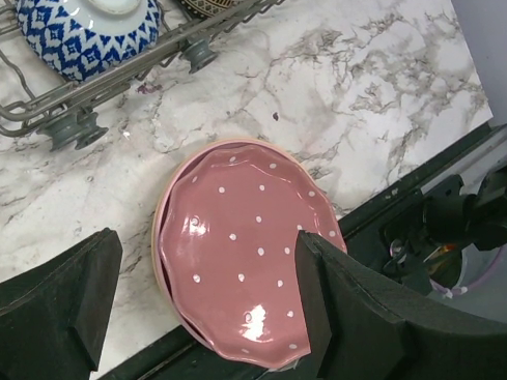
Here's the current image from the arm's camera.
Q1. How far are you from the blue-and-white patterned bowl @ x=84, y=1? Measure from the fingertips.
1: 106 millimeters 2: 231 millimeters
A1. 2

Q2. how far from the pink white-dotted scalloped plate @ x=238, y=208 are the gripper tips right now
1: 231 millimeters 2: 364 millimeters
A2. 1

